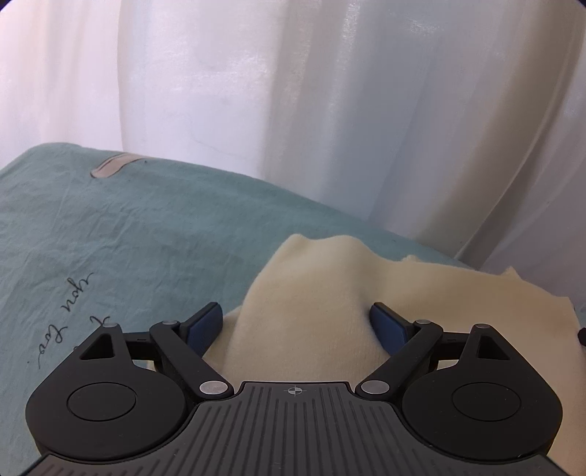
* **extra depth of pixel (69, 136) over pixel (315, 6):** 11.3 centimeters
* **depth at pixel (102, 95):** 26.0 centimeters
* **camera range to pixel (260, 124):** 29.3 centimeters
